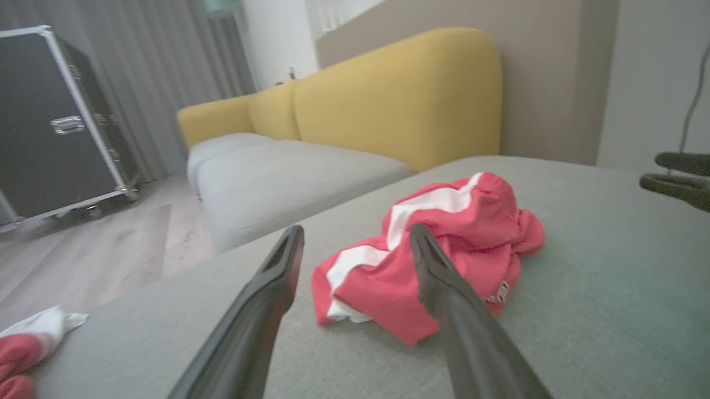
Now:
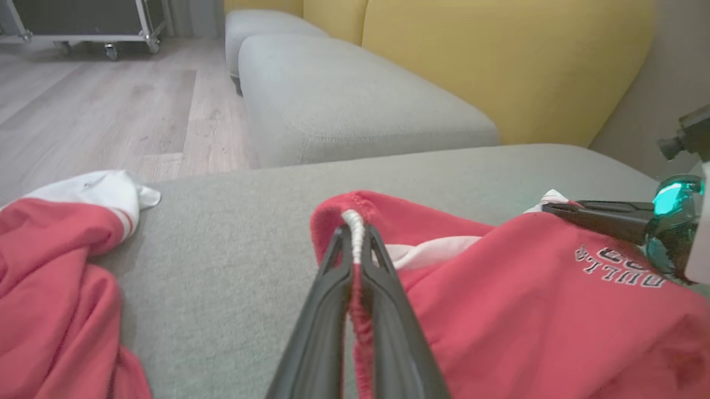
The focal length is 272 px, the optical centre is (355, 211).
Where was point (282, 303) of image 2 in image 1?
[147, 366]
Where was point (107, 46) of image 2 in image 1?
[90, 208]
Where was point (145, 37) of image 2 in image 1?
[122, 190]
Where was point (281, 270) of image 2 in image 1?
[154, 342]
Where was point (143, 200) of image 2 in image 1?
[70, 323]
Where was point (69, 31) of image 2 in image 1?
[54, 206]
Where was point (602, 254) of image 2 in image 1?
hidden
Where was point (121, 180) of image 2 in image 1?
[53, 313]
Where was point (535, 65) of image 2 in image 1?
[413, 109]
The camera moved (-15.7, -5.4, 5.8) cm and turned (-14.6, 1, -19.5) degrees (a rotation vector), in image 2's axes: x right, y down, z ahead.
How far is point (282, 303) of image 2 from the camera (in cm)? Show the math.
In image 1: (147, 366)
Lens distortion: too large to triangulate
Estimated depth ≈ 18.0 cm
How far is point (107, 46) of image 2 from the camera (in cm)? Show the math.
In image 1: (90, 208)
Lens distortion: too large to triangulate
Estimated depth ≈ 175.2 cm
